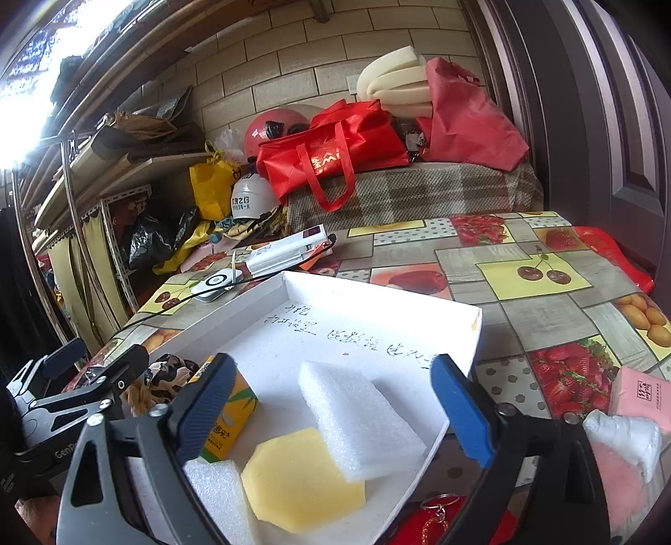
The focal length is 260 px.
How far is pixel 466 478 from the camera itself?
107 mm

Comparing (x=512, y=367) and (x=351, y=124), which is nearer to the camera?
(x=512, y=367)

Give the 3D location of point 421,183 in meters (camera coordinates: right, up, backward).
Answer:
(0.224, 0.255, -0.597)

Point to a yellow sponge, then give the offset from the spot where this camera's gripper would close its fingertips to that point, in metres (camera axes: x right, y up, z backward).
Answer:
(298, 478), offset (-0.019, -0.066, 0.022)

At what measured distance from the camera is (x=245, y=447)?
0.153 metres

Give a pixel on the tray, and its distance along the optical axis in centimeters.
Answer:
(378, 291), 25.0 centimeters

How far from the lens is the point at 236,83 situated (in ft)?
2.635

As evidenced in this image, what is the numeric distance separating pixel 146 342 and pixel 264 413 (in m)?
0.254

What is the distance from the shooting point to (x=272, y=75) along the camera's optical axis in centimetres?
77.8

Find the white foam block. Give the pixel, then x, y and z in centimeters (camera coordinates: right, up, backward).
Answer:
(357,419), at (1.3, -7.3, -12.7)

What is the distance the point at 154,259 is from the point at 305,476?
1011 millimetres

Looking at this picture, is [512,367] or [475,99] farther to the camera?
[475,99]

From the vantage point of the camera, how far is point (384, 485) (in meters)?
0.116

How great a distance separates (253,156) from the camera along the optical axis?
76.4cm

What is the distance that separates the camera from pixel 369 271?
0.385 meters

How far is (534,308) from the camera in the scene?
221 millimetres

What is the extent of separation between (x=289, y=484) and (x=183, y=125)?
48.24 inches

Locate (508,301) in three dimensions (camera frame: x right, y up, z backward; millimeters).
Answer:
(199, -20, -246)

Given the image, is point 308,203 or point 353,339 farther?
point 308,203

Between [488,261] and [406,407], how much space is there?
0.270 metres
